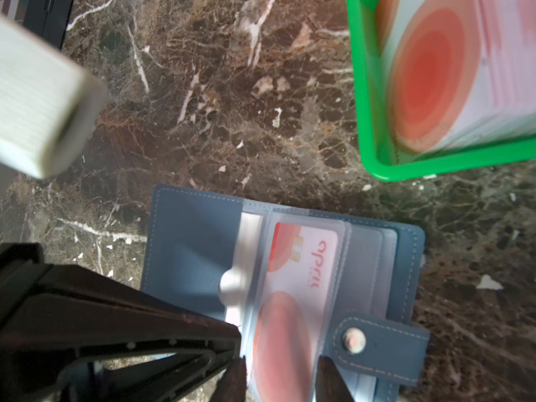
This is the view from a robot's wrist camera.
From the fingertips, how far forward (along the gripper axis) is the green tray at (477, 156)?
0.022 meters
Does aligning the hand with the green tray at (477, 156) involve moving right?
Yes
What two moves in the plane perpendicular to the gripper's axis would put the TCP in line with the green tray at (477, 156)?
Right by 0.065 meters, then up by 0.069 meters
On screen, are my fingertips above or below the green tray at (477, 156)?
Below
